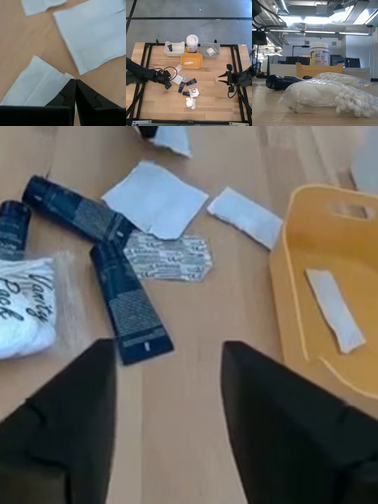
> Please estimate how far the surface at (170, 414) lies from the foil sachet at pixel (168, 260). Tell me briefly.
146 mm or so.
> The surface at (247, 193) further away than the foil sachet at pixel (168, 260)? Reply YES or NO.
YES
> Do you think the surface at (170, 414) or the surface at (22, 442) is closer to the camera? Tell me briefly.
The surface at (22, 442), it seems.
